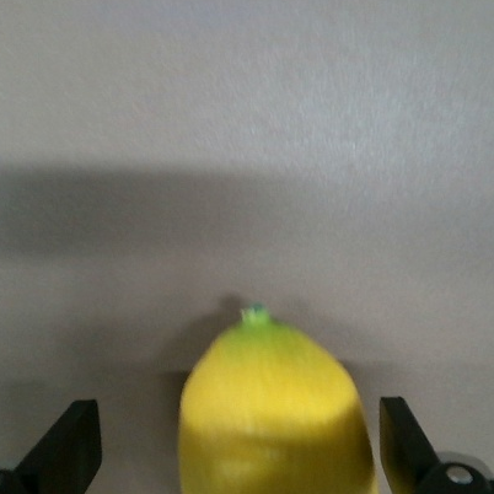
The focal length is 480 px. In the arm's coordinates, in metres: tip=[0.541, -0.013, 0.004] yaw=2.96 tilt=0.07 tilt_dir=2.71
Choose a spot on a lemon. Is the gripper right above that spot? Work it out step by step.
Lemon: pixel (275, 428)
Where the gripper would land: (240, 404)
Offset right in the image ≈ 0.009 m
Offset up in the image ≈ 0.015 m (measured in the arm's xy plane; from this camera angle, the point appears below the landing spot)
Image right, in the arm's axes = (cos(yaw), sin(yaw)) = (cos(2.96), sin(2.96)) = (-0.984, 0.181)
Image up, in the arm's axes = (-sin(yaw), cos(yaw)) = (-0.181, -0.984)
Move = offset right × image right + offset up × image up = 0.009 × (-0.984, 0.181) + 0.015 × (-0.181, -0.984) = (-0.012, -0.013) m
Target = tip + move = (0.541, -0.013) + (-0.012, -0.013) = (0.529, -0.026) m
Length of the move = √((-0.012)² + (-0.013)²) = 0.018 m
Lined up (within 0.02 m)? 0.018 < 0.02, so yes
